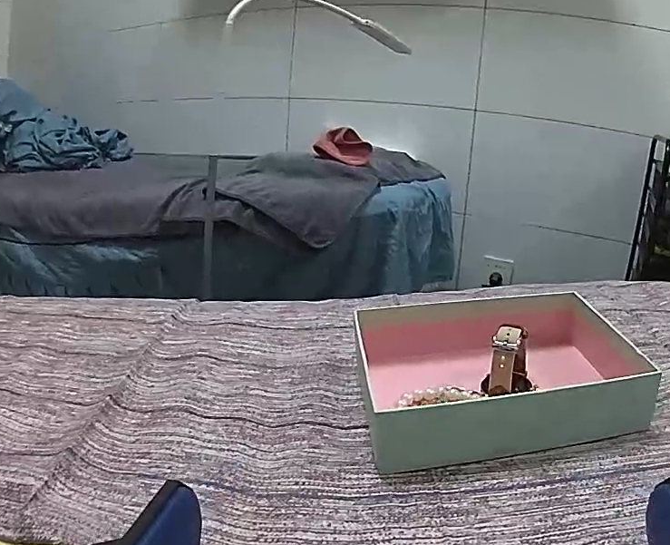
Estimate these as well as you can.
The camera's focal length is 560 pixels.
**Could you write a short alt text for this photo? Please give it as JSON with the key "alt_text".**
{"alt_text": "An open pale green box with a pink interior holding a watch and a string of pearls, on a striped cloth with a draped bed behind it."}

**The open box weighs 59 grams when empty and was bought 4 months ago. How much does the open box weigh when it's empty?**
The open box weighs 59 grams when empty.

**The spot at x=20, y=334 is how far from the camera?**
19.8 inches

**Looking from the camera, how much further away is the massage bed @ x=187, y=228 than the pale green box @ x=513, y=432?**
27.7 inches

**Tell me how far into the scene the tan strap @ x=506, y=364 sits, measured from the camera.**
14.6 inches

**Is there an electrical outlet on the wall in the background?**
Yes, there is an outlet low on the wall.

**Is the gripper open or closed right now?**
The gripper is open, with its two dark blue fingertips far apart.

